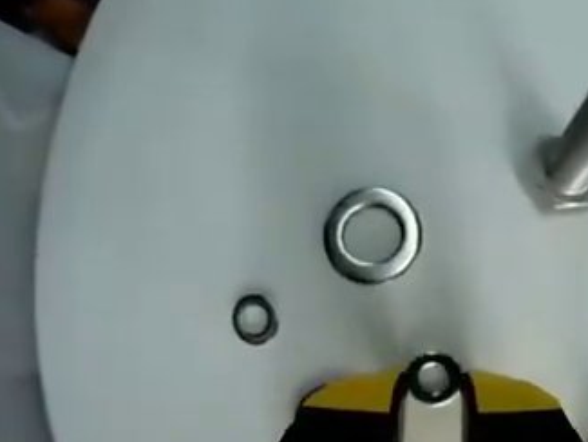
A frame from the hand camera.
Looking through the camera, the spot at pixel x=250, y=325 is about 14cm away.
Out of the spot at pixel x=549, y=412 and the spot at pixel x=523, y=115, the one further from the camera is the spot at pixel x=523, y=115.
Looking through the camera, the spot at pixel x=467, y=345 is about 12cm away.
The 3D distance between the spot at pixel x=176, y=17 and the spot at pixel x=279, y=142 comes to 14cm.
